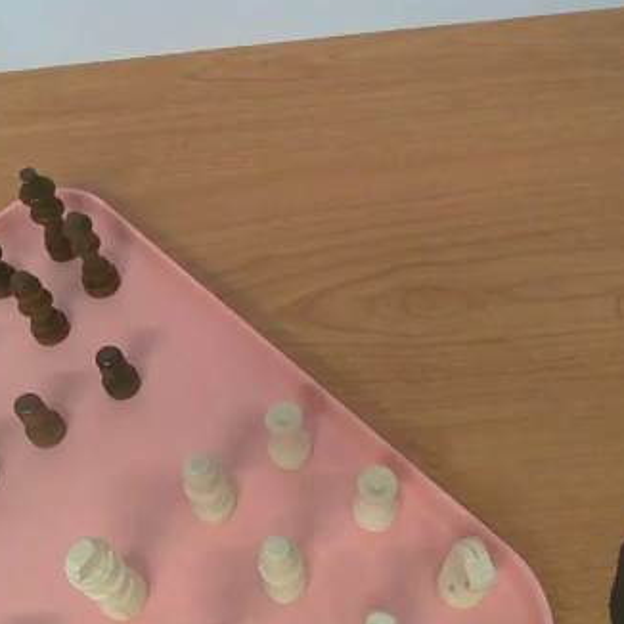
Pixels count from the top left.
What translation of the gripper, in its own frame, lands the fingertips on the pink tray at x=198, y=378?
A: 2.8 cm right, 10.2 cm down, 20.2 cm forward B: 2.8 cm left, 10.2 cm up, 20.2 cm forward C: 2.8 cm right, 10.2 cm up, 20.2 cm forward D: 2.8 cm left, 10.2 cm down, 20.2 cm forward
D
